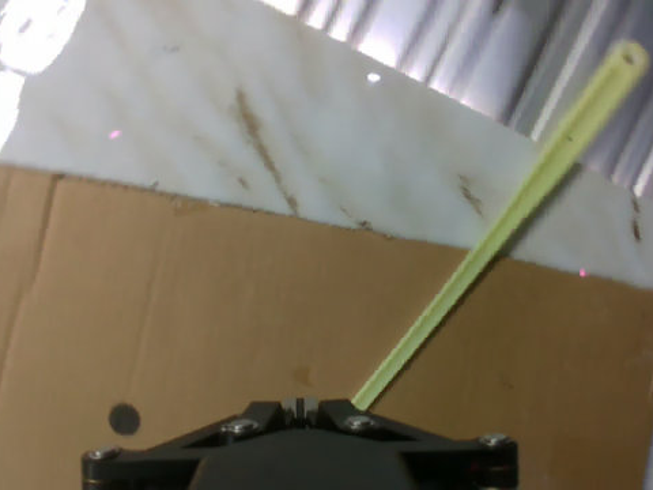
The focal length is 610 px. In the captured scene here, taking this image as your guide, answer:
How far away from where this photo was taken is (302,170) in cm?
42.5

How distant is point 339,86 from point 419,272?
0.141 m

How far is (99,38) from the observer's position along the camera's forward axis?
423mm

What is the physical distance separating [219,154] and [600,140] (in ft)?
0.870

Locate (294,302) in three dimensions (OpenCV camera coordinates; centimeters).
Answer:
(-2.2, 3.9, 41.8)

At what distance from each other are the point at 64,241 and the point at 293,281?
157 millimetres

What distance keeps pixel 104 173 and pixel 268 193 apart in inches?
4.49

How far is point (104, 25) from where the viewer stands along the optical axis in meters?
0.423

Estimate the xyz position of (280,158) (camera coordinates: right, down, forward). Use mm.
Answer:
(-32, -60, 425)

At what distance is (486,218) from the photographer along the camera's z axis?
42.9 centimetres

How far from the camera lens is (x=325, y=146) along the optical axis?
1.400 feet

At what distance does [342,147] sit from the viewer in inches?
16.81

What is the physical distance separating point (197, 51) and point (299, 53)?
71 millimetres

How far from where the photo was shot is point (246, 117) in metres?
0.425

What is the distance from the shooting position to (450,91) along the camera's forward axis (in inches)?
17.01

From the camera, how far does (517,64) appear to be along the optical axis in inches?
17.09

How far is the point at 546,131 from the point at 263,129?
19.7 cm

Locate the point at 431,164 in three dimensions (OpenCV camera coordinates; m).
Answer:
(0.073, -0.056, 0.429)
